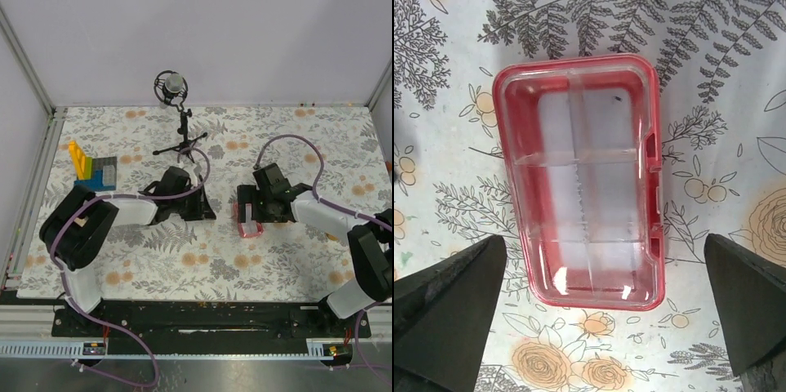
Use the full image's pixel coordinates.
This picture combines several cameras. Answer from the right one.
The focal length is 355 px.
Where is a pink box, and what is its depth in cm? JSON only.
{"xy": [579, 181], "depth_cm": 16.6}
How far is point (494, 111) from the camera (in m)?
0.151
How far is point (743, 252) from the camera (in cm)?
11.9
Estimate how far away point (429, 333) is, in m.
0.087
